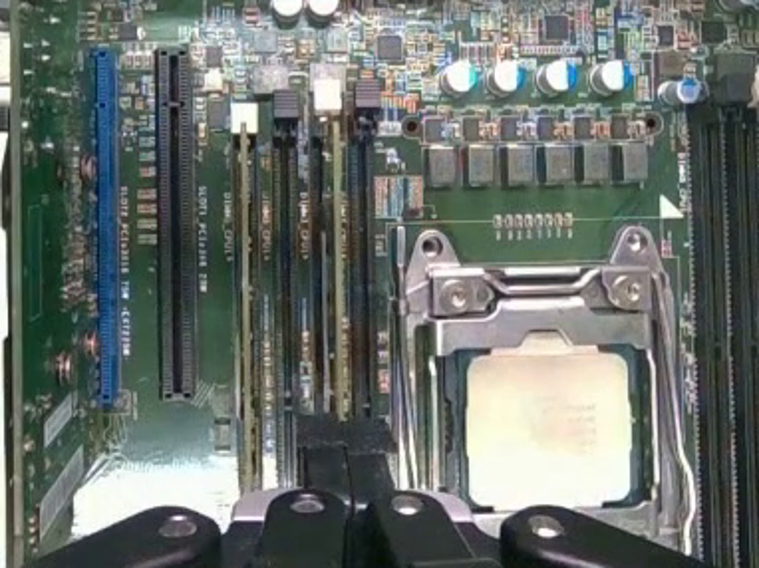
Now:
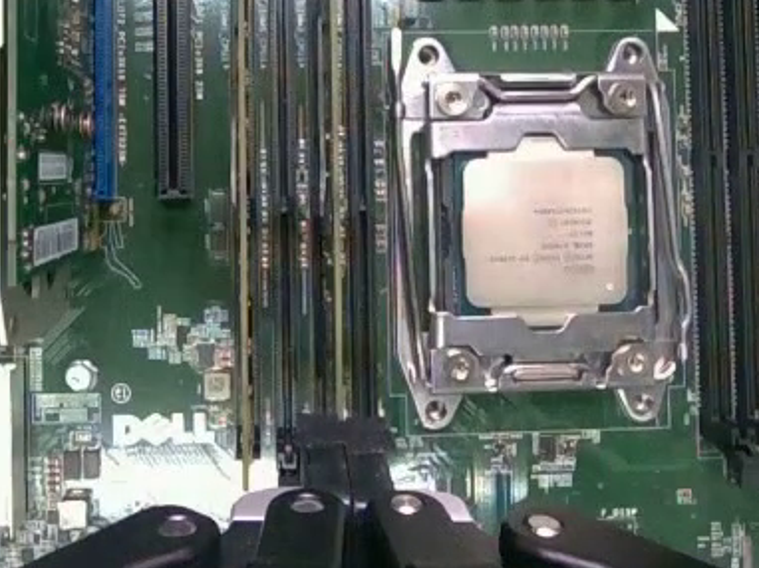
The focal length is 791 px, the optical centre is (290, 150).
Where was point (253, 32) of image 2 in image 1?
[256, 236]
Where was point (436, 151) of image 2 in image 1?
[440, 349]
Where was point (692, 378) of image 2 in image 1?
hidden
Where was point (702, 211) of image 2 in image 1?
[706, 401]
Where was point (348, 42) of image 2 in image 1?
[352, 235]
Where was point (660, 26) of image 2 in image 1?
[665, 213]
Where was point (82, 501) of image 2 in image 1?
out of view
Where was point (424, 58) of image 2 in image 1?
[427, 249]
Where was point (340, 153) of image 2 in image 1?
[344, 346]
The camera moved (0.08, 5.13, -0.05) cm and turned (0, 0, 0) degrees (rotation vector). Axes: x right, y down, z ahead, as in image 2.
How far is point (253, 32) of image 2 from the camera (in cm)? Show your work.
Same point in image 1: (256, 236)
Lens distortion: small
Corrected for the turn = (256, 236) rotated by (0, 0, 0) degrees = (256, 236)
Disparity in y = 236 - 32 = 204 px
Pixels from centre = 236 - 150 = 86 px
Depth = (focal length × move down - pixels from centre × move ahead) / disparity = (791 × 5.13 - 86 × (-0.05)) / 204 = (4057.83 - (-4.3)) / 204 = 4062.13 / 204 = 19.9 cm
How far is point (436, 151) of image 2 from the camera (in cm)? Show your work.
Same point in image 1: (440, 349)
Lens distortion: small
Corrected for the turn = (440, 349) rotated by (0, 0, 0) degrees = (440, 349)
Disparity in y = 349 - 151 = 198 px
Pixels from centre = 349 - 150 = 199 px
Depth = (focal length × move down - pixels from centre × move ahead) / disparity = (791 × 5.13 - 199 × (-0.05)) / 198 = (4057.83 - (-9.95)) / 198 = 4067.78 / 198 = 20.5 cm
